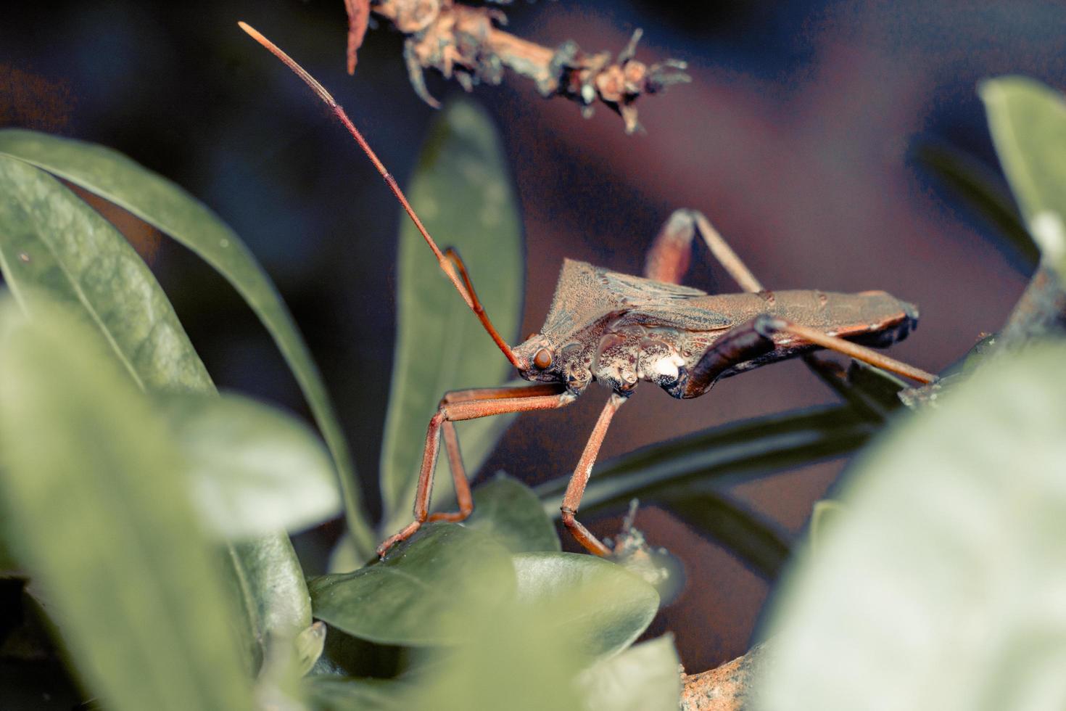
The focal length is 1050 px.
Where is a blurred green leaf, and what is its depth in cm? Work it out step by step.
Position in the image: (435, 305)
Edge pixels: (406, 522), (476, 107)
Apparent size = sqrt((476 - 406)^2 + (522 - 107)^2) = 421 px
Actual size ≈ 2.4 cm
Distance from the camera = focal length * actual size / apparent size = 1050 * 2.4 / 421 = 6.0 cm
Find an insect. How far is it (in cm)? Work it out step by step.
Position in the image: (634, 337)
Edge pixels: (496, 342), (916, 321)
Apparent size = sqrt((916 - 496)^2 + (342 - 321)^2) = 421 px
Actual size ≈ 2.2 cm
Distance from the camera = focal length * actual size / apparent size = 1050 * 2.2 / 421 = 5.5 cm
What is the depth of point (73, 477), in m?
0.03
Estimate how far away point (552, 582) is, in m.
0.04
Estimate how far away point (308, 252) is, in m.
0.07
